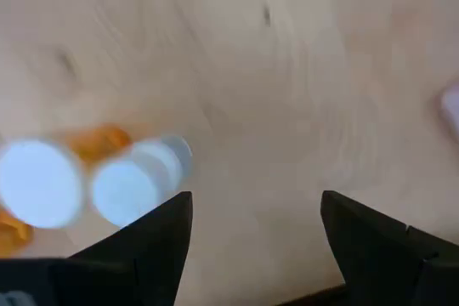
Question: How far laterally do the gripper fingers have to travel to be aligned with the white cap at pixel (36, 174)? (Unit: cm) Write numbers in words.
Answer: Left ten centimetres.

